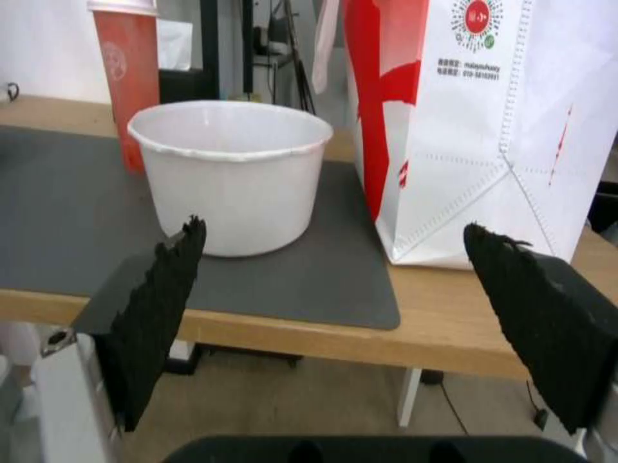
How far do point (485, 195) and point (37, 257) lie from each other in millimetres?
465

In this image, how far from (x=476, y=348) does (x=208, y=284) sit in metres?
0.25

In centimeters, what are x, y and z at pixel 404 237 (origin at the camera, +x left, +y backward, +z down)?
(-10.1, -33.5, 0.6)

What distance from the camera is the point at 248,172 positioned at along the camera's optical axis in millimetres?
286

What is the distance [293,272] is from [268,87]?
1810mm

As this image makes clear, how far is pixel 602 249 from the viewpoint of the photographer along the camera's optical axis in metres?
0.42

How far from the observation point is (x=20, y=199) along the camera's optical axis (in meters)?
0.41

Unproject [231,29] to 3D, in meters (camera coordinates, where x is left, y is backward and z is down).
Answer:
(0.360, -1.422, -0.690)

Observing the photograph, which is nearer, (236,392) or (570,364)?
(570,364)

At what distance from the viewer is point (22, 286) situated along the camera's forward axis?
287mm

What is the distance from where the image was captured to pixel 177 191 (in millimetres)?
301

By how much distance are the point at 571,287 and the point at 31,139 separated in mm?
788

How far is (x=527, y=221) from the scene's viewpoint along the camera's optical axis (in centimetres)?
32.1

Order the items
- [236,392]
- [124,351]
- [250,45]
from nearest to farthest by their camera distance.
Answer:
[124,351]
[236,392]
[250,45]

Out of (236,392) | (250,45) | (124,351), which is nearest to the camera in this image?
(124,351)

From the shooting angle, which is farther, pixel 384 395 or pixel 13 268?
pixel 384 395

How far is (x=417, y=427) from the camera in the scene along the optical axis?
114.6 centimetres

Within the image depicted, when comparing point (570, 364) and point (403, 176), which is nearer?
point (570, 364)

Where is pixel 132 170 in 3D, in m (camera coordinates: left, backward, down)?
(0.286, -0.499, -0.073)

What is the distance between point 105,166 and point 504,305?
58.9 centimetres

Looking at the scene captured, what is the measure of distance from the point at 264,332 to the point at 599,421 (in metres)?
0.23

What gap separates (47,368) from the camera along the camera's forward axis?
0.06 meters

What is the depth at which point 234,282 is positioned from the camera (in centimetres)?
30.7
